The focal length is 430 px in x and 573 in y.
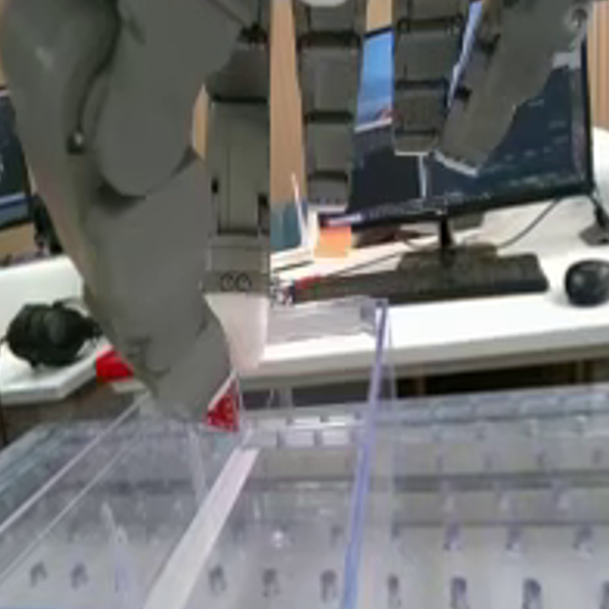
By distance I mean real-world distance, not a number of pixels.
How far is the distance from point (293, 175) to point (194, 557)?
249.2 centimetres

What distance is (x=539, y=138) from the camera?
80.5 centimetres

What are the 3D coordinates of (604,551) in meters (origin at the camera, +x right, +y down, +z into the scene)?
(0.113, 0.070, 0.162)

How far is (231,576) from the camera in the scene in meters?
0.181

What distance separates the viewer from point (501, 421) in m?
0.249

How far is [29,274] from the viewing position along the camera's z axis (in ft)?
3.316

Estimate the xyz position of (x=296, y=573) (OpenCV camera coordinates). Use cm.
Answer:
(-0.3, 8.4, 17.8)

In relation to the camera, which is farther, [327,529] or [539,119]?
[539,119]

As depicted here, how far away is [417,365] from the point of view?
57.0 centimetres

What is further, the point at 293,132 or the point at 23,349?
the point at 293,132

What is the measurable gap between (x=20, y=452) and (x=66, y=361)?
0.502 meters

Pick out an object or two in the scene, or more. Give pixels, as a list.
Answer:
- clear container [365, 476]

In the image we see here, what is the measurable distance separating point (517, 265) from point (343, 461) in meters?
0.606

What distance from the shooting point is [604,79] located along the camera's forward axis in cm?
204.4

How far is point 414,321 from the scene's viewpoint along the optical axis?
645 mm

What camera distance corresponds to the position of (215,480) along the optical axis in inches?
9.54

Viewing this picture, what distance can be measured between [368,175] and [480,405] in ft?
2.353

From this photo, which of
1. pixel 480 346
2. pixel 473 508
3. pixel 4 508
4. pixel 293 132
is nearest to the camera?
pixel 473 508
